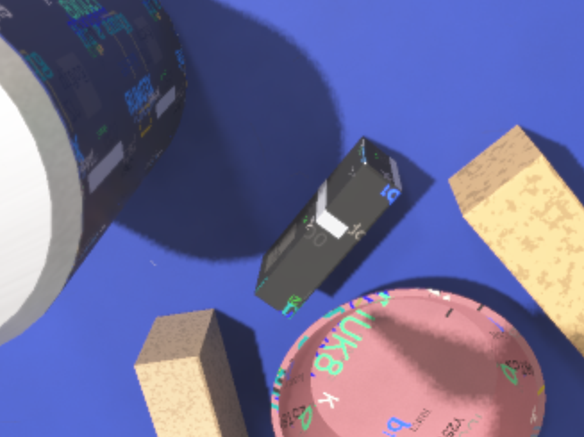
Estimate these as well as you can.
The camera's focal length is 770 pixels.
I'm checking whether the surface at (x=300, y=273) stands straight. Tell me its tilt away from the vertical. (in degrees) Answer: 90°.
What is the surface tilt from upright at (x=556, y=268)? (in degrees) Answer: 90°.
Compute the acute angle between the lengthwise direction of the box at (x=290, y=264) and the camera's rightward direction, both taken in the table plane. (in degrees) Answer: 53°.
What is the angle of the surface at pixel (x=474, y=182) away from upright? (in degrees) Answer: 0°.
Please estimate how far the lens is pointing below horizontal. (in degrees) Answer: 69°.
